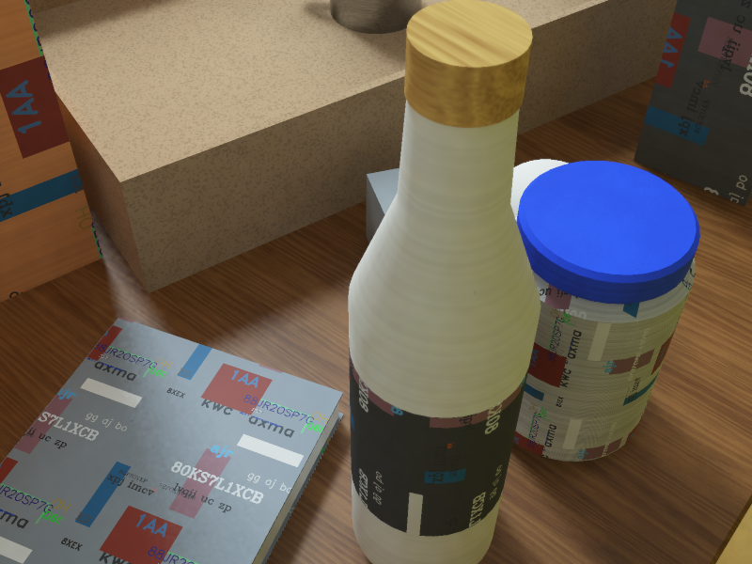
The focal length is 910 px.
Of the bottle located at x=444, y=300 and the spot at x=147, y=348, the lower depth value goes to the bottle located at x=444, y=300.
The distance between the camera and the jar located at x=601, y=302 comes out to 33 centimetres.
Seen from the camera, the spot at x=12, y=77 lies at a depth of 40 centimetres.
Seen from the camera, the spot at x=140, y=419 lies at a depth of 40 centimetres.
